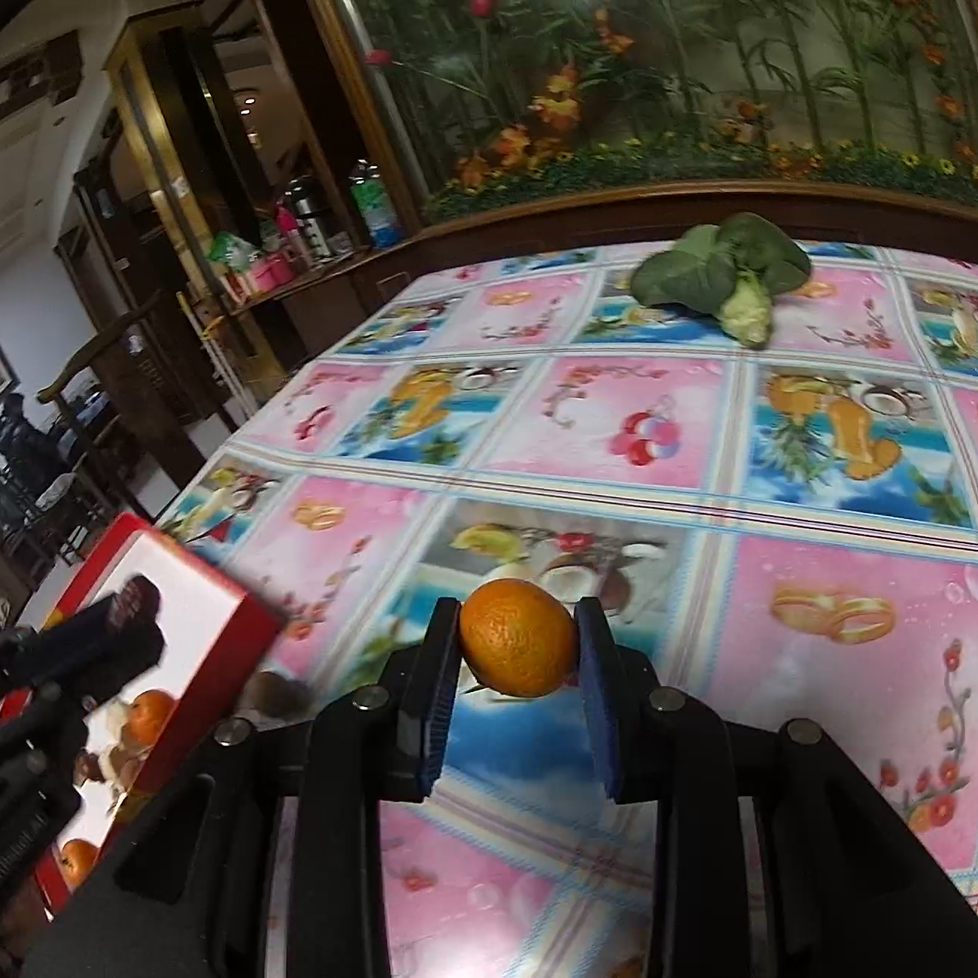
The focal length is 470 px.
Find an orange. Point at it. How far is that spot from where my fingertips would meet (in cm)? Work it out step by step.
Where the fingertips would meet: at (518, 624), depth ≈ 12.9 cm
Orange: at (517, 636), depth ≈ 10.0 cm
Forward = object depth - fingertip depth = 10.0 - 12.9 = -2.9 cm
Right of the fingertips ≈ 0.0 cm
Down from the fingertips ≈ -0.5 cm
Total distance = √(forward² + right² + down²) = √((-2.9)² + 0.0² + (-0.5)²) = 2.9 cm
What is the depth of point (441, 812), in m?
0.13
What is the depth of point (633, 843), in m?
0.11
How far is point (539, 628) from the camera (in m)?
0.10
